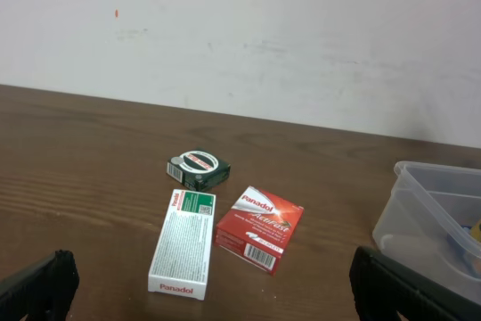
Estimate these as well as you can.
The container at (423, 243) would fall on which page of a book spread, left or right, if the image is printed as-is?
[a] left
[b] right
[b] right
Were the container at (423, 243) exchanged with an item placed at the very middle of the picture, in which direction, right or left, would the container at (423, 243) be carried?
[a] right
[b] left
[b] left
